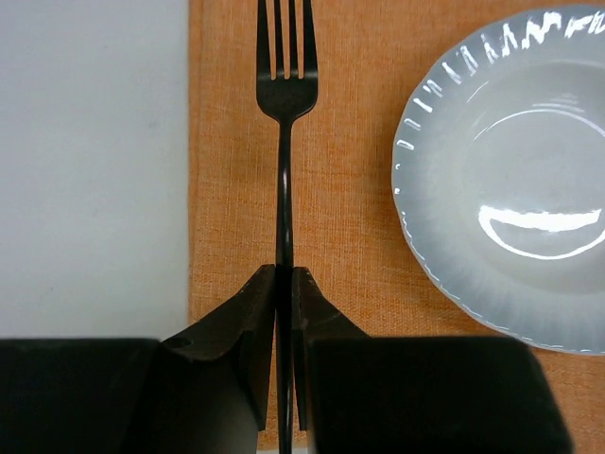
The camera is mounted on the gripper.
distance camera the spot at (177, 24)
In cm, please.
27.3 centimetres

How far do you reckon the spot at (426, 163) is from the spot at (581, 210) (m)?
0.095 metres

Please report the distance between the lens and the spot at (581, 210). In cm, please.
21.0 centimetres

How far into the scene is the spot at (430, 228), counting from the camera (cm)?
19.9 centimetres

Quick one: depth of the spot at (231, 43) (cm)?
24.1 centimetres

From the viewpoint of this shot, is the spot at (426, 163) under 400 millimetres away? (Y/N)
Y

